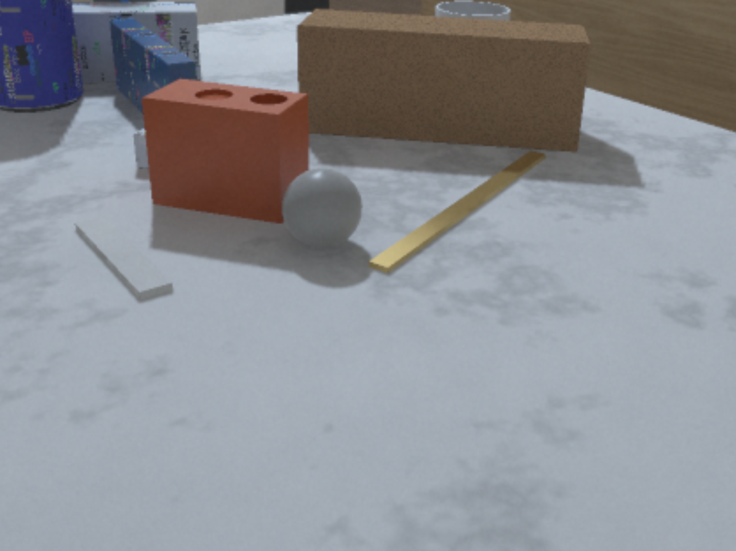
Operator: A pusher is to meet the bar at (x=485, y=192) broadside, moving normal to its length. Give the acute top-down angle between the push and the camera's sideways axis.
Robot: 34 deg
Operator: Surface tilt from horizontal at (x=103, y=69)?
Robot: 90 deg
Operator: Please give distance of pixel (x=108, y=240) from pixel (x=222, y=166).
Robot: 69mm
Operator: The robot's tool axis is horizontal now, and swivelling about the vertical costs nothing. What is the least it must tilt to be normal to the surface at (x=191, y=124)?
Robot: 0 deg
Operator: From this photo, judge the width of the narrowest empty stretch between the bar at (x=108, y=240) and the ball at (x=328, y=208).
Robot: 62mm
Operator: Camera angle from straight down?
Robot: 61 deg
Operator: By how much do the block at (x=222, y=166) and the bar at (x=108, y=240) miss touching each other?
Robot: 30mm
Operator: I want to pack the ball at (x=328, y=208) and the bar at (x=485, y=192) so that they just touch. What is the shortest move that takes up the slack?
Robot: 17mm
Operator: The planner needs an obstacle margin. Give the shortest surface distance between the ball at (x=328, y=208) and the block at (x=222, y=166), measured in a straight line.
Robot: 12mm
